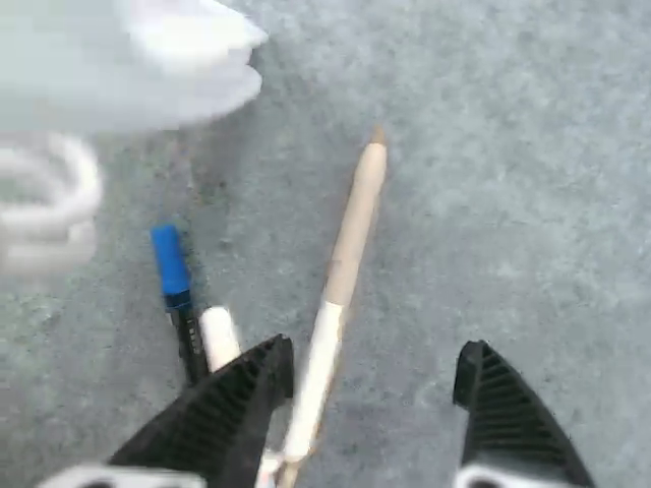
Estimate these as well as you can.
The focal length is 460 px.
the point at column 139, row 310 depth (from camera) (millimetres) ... 167
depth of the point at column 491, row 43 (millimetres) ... 152
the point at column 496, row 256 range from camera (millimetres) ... 172
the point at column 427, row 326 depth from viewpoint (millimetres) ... 178
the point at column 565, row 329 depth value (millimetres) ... 183
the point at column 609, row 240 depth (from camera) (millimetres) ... 175
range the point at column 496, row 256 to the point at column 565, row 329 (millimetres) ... 44
